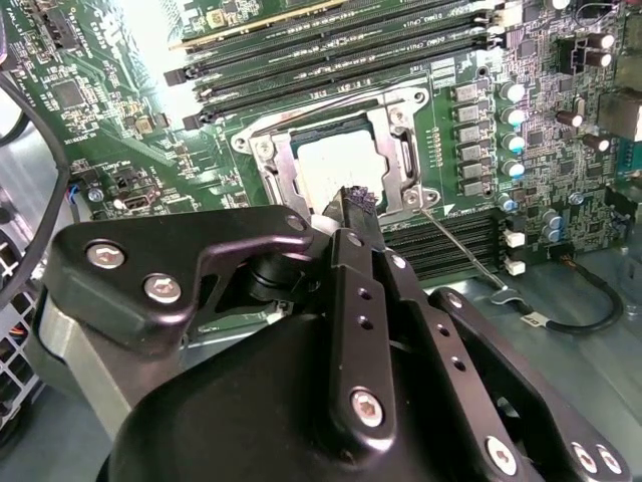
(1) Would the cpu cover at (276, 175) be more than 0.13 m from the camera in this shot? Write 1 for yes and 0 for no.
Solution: 1
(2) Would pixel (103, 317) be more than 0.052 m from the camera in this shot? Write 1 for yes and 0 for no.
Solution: 1
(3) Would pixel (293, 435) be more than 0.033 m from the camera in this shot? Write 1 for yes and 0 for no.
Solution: 1
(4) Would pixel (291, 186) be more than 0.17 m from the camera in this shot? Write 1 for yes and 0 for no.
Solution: 1
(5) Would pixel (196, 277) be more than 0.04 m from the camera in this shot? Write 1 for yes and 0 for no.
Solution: 1
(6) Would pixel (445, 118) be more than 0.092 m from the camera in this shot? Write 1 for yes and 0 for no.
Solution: 1
